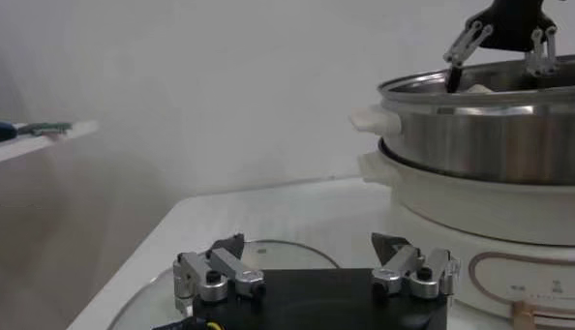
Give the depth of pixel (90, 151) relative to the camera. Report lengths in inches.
28.6 in
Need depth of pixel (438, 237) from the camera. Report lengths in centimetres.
31.2 cm
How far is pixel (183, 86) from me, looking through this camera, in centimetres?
66.7 cm
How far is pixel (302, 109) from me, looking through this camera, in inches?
26.4 in
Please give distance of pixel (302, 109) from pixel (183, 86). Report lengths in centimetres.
25.4 cm
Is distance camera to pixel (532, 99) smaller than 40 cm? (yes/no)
yes
